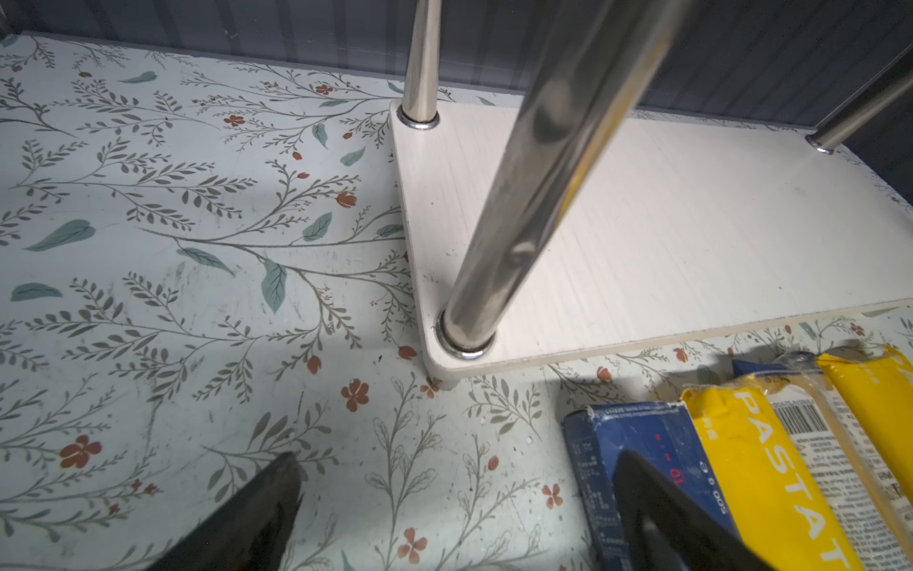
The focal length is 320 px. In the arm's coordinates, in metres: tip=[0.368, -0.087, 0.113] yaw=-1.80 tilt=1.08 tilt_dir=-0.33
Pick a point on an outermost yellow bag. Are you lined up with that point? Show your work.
Outermost yellow bag: pixel (784, 518)
Where the gripper would land if lowered straight down: (421, 493)
Offset right in the image ≈ 0.205 m
Offset up in the image ≈ -0.014 m
Image right, in the arm's axes = (cos(yaw), sin(yaw)) = (cos(-1.80), sin(-1.80)) = (-0.227, -0.974)
Image up, in the arm's axes = (-sin(yaw), cos(yaw)) = (0.974, -0.227)
Move = offset right × image right + offset up × image up = 0.205 × (-0.227, -0.974) + (-0.014) × (0.974, -0.227) = (-0.060, -0.196) m
New position = tip + move = (0.368, -0.087) + (-0.060, -0.196) = (0.308, -0.283) m
Length of the move = √((-0.060)² + (-0.196)²) = 0.205 m
Lined up (within 0.02 m)? 0.205 ≥ 0.02, so no
